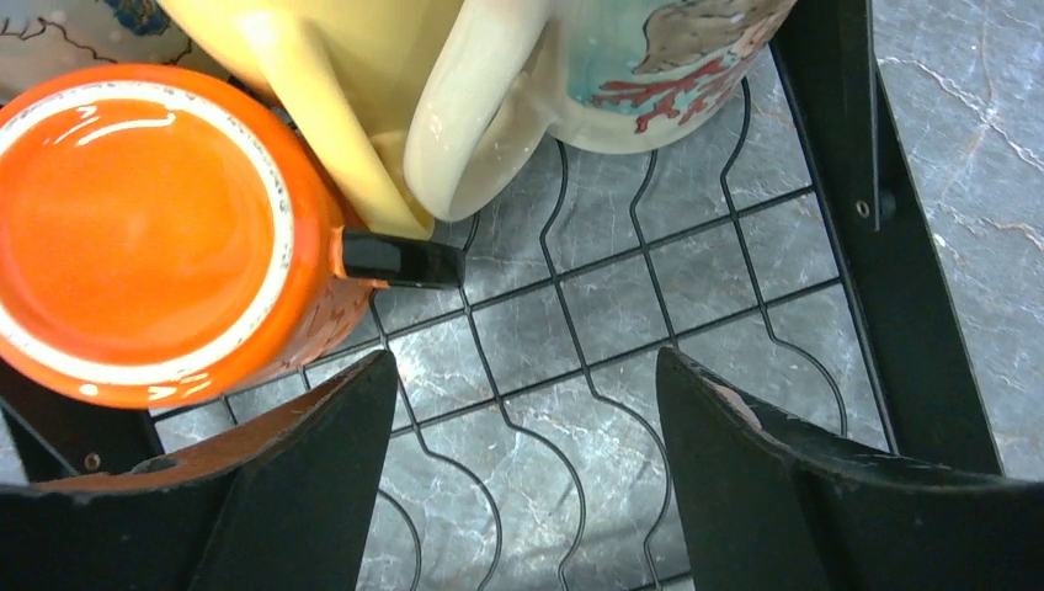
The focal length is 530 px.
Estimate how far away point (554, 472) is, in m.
0.23
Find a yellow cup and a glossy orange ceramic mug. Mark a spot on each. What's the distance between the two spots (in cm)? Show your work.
Yellow cup: at (335, 56), depth ≈ 12.1 cm
Glossy orange ceramic mug: at (193, 261), depth ≈ 12.3 cm
Difference in the image plane ≈ 5.8 cm
Depth difference = 12.3 - 12.1 = 0.2 cm
Straight-line distance = sqrt(difference in the image plane^2 + depth difference^2) = sqrt(5.8^2 + 0.2^2) = 5.8 cm
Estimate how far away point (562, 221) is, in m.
0.23
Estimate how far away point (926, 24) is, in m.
0.21
